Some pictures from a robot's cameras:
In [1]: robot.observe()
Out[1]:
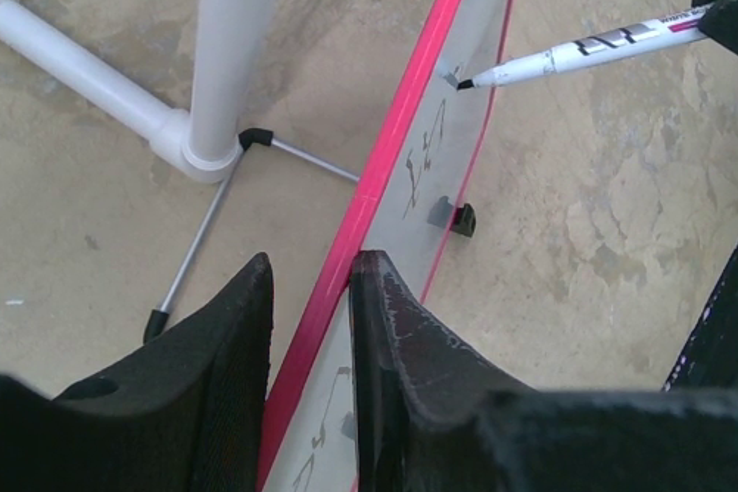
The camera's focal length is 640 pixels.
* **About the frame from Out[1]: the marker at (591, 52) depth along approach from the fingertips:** 8.3 cm
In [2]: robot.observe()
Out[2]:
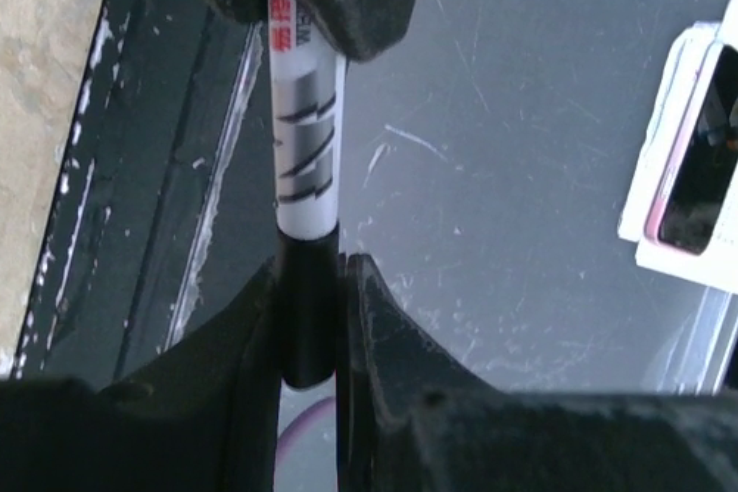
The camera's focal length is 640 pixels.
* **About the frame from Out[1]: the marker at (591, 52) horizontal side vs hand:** right
